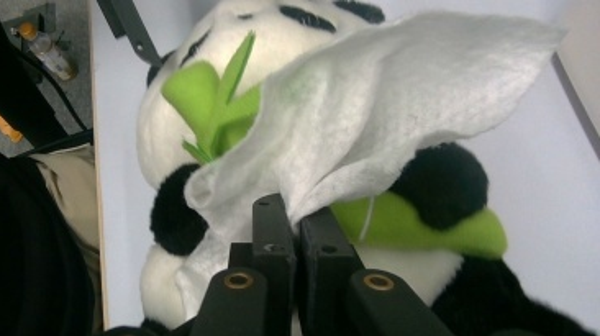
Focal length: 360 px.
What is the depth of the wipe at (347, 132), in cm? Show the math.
Physical span ≈ 4.1 cm
Edges: (301, 58), (384, 190)
Apparent span = √((384 − 301)² + (190 − 58)²) = 156 px
Depth = focal length × physical span / apparent span = 360 × 4.1 / 156 = 9.5 cm
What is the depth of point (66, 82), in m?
1.144
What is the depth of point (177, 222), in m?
0.113
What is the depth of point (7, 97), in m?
0.459
